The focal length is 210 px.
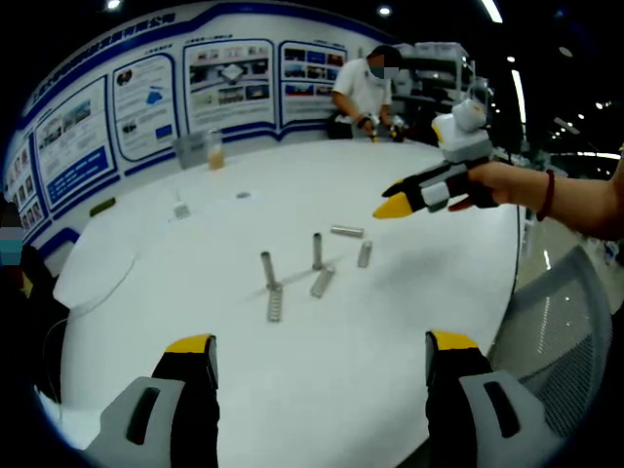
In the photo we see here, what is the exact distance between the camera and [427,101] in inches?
70.08

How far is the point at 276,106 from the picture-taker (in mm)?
1946

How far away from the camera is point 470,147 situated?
175mm

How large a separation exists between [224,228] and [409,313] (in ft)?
1.207

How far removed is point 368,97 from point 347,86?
0.187m

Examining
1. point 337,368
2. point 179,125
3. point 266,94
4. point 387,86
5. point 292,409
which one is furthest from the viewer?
point 266,94

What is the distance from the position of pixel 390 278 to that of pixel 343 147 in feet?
3.104

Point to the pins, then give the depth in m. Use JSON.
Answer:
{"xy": [266, 270], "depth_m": 0.251}

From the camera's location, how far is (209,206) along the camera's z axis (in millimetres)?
485

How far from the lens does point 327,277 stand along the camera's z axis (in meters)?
0.283

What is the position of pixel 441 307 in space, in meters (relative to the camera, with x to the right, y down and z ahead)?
(0.168, 0.093, 0.233)

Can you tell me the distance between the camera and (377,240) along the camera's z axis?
0.361 metres

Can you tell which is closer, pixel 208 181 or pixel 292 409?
pixel 292 409

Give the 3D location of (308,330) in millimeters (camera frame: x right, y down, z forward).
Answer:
(-10, 105, 221)

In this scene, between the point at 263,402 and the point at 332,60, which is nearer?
the point at 263,402

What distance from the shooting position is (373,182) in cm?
59.4

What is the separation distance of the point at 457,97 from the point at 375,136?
4.011 feet

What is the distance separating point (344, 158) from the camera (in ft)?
2.747
